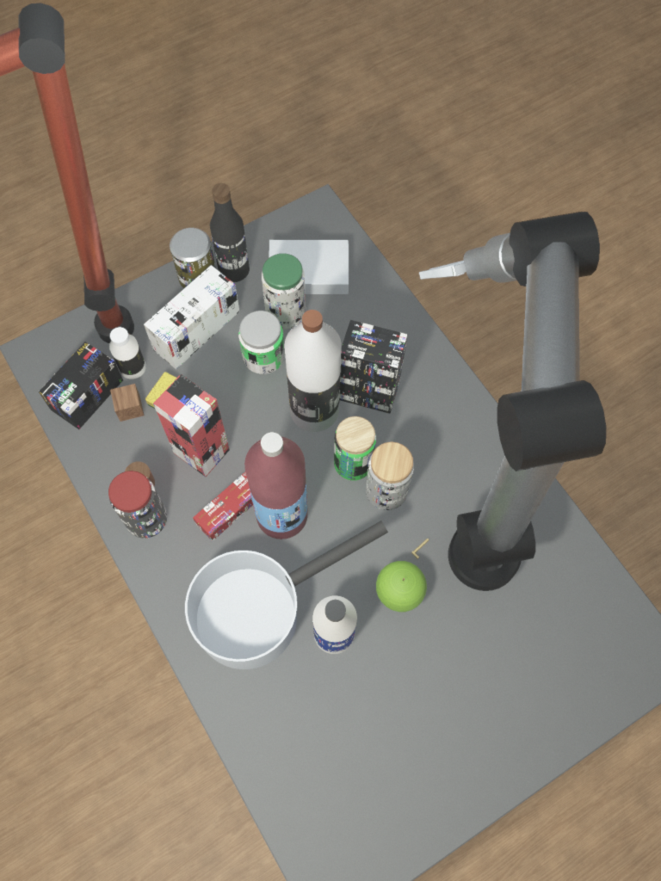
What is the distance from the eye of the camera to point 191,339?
1559 millimetres

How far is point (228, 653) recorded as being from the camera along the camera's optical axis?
1.383 meters

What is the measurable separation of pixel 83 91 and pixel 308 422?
1795 mm

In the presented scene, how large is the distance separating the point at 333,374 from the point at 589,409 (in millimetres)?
499

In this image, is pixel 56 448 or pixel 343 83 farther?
pixel 343 83

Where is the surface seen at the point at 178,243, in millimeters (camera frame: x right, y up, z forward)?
(-274, 356, 1567)

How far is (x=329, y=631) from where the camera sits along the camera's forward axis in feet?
4.155

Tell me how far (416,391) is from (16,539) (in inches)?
45.46

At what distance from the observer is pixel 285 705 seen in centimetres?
135.7

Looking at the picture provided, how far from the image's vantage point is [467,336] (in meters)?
2.399

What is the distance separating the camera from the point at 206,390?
1573 millimetres

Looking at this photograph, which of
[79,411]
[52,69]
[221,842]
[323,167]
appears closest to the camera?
[52,69]

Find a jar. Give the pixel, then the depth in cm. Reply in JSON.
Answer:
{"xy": [138, 504], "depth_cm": 133.3}

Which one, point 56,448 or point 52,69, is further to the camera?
point 56,448

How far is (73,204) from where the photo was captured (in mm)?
1266

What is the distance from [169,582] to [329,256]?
672 millimetres

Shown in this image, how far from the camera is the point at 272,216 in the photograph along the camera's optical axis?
172.6 cm

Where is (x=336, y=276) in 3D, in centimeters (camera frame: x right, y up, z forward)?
(1.2, 30.7, 162.9)
